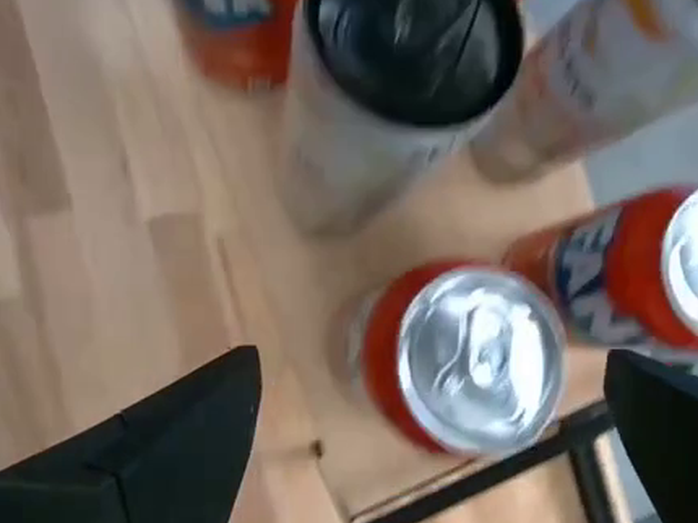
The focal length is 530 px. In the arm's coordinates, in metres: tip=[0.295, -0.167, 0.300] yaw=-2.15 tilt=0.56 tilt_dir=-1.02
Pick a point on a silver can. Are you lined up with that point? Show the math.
Silver can: pixel (453, 353)
Where the gripper would land: (389, 363)
Offset right in the image ≈ 0.018 m
Offset up in the image ≈ 0.003 m
Image right, in the arm's axes = (cos(yaw), sin(yaw)) = (cos(-2.15), sin(-2.15)) = (-0.547, -0.837)
Image up, in the arm's axes = (-sin(yaw), cos(yaw)) = (0.837, -0.547)
Move = offset right * image right + offset up * image up = 0.018 * (-0.547, -0.837) + 0.003 * (0.837, -0.547) = (-0.007, -0.017) m
Target = tip + move = (0.295, -0.167) + (-0.007, -0.017) = (0.288, -0.184) m
Length of the move = sqrt((-0.007)^2 + (-0.017)^2) = 0.018 m
Lined up (within 0.02 m)? 0.018 < 0.02, so yes
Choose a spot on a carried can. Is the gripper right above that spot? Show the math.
Carried can: pixel (651, 43)
Where the gripper would land: (389, 363)
Offset right in the image ≈ 0.078 m
Offset up in the image ≈ 0.100 m
Image right, in the arm's axes = (cos(yaw), sin(yaw)) = (cos(-2.15), sin(-2.15)) = (-0.547, -0.837)
Image up, in the arm's axes = (-sin(yaw), cos(yaw)) = (0.837, -0.547)
Move = offset right * image right + offset up * image up = 0.078 * (-0.547, -0.837) + 0.100 * (0.837, -0.547) = (0.041, -0.120) m
Target = tip + move = (0.295, -0.167) + (0.041, -0.120) = (0.336, -0.287) m
Length of the move = sqrt(0.041^2 + (-0.120)^2) = 0.127 m
Lined up (within 0.02 m)? 0.127 >= 0.02, so no
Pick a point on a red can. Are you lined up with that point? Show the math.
Red can: pixel (232, 17)
Where the gripper would land: (389, 363)
Offset right in the image ≈ -0.051 m
Offset up in the image ≈ 0.126 m
Image right, in the arm's axes = (cos(yaw), sin(yaw)) = (cos(-2.15), sin(-2.15)) = (-0.547, -0.837)
Image up, in the arm's axes = (-sin(yaw), cos(yaw)) = (0.837, -0.547)
Move = offset right * image right + offset up * image up = -0.051 * (-0.547, -0.837) + 0.126 * (0.837, -0.547) = (0.133, -0.026) m
Target = tip + move = (0.295, -0.167) + (0.133, -0.026) = (0.428, -0.193) m
Length of the move = sqrt(0.133^2 + (-0.026)^2) = 0.136 m
Lined up (within 0.02 m)? 0.136 >= 0.02, so no
